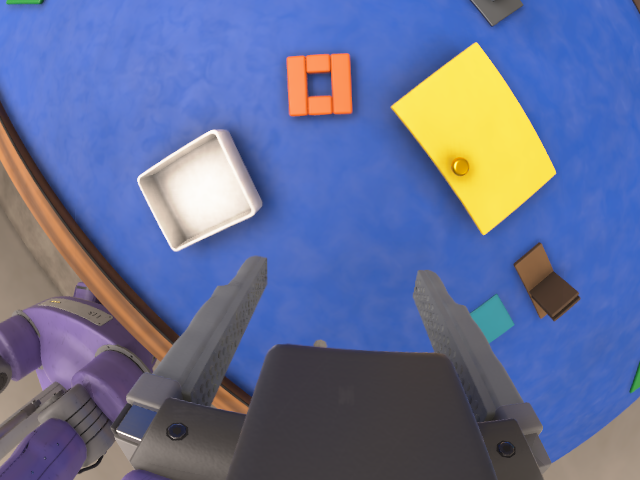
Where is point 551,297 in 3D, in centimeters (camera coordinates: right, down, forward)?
(32.6, 8.1, 35.0)

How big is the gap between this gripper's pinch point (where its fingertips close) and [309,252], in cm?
23.9

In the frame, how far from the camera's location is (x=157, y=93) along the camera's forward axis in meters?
0.342

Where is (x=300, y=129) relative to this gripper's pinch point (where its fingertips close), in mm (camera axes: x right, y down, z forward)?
(-35, -150, 185)

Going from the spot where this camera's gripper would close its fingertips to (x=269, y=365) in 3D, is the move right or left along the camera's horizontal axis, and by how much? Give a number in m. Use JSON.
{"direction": "left", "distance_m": 0.019}

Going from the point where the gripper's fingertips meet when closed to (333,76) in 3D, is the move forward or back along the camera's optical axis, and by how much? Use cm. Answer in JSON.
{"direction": "forward", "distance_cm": 15.0}

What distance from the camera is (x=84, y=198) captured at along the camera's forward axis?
15.75 inches

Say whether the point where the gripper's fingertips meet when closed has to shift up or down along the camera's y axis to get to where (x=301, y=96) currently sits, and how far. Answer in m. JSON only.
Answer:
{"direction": "up", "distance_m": 0.182}

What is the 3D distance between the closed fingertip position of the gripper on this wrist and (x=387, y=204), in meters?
0.229

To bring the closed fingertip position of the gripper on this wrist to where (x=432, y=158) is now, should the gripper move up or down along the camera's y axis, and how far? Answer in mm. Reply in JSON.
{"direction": "up", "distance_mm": 108}

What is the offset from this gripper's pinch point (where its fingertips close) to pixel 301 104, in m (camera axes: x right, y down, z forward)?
(-0.033, -0.174, 0.163)

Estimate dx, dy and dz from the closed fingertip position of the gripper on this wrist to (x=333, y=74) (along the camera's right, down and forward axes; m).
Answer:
(0.003, -0.206, 0.149)

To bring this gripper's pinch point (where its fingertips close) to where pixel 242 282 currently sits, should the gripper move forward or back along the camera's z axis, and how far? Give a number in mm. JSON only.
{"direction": "back", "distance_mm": 33}

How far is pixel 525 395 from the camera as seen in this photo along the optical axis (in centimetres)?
48.3

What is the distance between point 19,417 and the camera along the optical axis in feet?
0.916

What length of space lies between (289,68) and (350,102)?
8.0cm

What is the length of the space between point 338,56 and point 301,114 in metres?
0.080

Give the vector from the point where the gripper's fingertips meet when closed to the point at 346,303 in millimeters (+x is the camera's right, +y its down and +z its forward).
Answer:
(25, 68, 260)

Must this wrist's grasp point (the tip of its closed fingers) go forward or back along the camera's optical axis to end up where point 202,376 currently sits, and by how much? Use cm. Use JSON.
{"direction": "back", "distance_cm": 8.6}

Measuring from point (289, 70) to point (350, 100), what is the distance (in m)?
0.078
